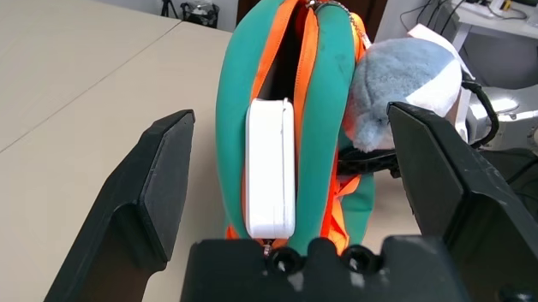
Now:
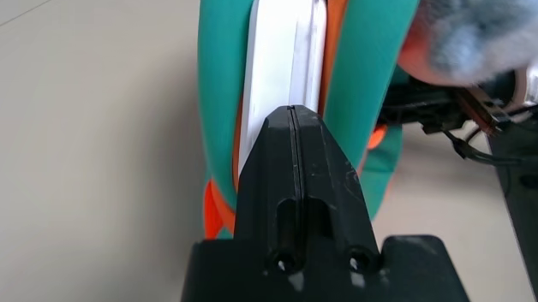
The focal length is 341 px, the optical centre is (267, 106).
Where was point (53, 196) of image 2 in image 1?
hidden
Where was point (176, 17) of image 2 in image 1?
[189, 92]
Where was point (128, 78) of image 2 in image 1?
hidden
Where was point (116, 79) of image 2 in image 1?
hidden
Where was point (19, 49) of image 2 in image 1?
[71, 129]
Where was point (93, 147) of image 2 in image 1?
hidden
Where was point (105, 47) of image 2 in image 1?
[135, 122]
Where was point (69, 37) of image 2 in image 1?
[107, 116]
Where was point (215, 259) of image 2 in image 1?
on the gripper
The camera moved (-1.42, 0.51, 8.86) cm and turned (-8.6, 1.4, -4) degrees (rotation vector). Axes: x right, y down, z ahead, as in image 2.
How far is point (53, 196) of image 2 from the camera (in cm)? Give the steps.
Same point in image 1: hidden, so can't triangulate
Depth by eye ~ 23.7 cm
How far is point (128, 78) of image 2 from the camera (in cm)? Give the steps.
Same point in image 1: hidden, so can't triangulate
Depth by eye ~ 34.7 cm
